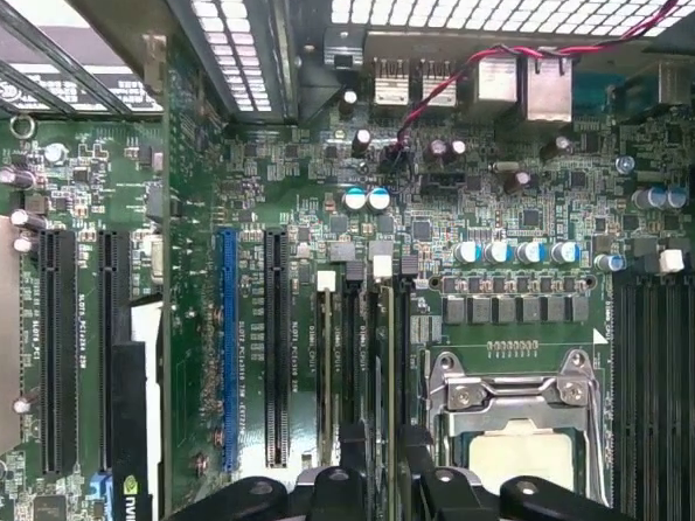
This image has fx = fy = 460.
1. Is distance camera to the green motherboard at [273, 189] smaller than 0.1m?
No
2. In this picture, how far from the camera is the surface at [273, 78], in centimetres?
Roughly 14.2cm
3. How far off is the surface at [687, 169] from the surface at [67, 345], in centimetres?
Roughly 26.3cm
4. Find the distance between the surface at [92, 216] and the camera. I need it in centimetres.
Roughly 17.8cm
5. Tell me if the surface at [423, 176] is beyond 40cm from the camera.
No
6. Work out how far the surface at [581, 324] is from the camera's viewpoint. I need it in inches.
Roughly 7.5in
